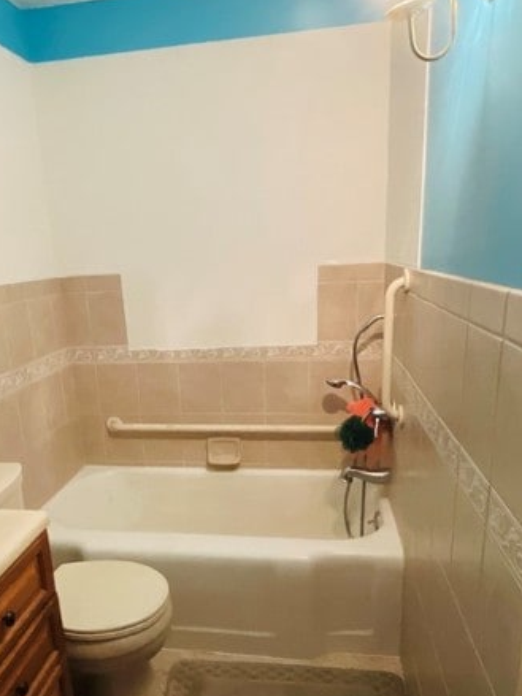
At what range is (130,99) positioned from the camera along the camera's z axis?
227 centimetres

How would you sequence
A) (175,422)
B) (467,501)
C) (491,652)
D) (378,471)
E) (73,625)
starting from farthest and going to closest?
(175,422) > (378,471) > (73,625) > (467,501) > (491,652)

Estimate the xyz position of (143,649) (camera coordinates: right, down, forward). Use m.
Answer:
(-0.32, 0.83, 1.30)

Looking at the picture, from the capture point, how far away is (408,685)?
156 centimetres

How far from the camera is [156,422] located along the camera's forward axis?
244cm

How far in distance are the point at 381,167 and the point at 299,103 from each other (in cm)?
41

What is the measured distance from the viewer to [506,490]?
84 cm

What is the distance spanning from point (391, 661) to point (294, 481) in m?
0.84

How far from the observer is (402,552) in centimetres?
169

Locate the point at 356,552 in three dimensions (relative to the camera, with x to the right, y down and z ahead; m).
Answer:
(0.32, 0.70, 1.70)

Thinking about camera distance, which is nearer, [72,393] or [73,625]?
[73,625]

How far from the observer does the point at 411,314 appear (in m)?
1.64

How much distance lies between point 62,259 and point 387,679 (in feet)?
7.01

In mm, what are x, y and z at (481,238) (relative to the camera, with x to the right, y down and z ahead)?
(407, -194, 1045)

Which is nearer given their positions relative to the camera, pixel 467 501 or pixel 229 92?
pixel 467 501

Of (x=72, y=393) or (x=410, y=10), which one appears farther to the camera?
(x=72, y=393)

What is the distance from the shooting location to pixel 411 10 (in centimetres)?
111

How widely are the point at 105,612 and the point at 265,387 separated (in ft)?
4.13

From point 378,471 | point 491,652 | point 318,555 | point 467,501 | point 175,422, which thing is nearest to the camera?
point 491,652

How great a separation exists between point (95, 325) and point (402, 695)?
6.30ft

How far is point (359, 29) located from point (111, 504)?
223 centimetres

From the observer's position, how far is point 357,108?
2206 millimetres

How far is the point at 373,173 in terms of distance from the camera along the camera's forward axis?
223cm
